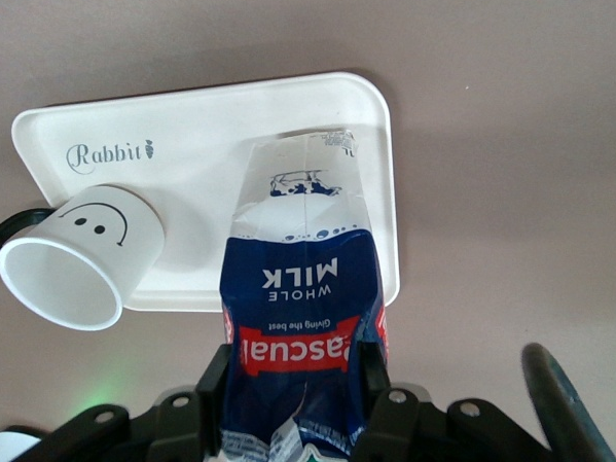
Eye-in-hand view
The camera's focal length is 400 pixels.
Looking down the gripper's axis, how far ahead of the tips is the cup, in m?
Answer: 0.118 m.
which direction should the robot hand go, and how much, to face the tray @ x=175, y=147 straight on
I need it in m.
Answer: Left 0.105 m, up 0.096 m.
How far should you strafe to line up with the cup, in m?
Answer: Left 0.154 m.
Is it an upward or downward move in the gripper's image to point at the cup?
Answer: Up.
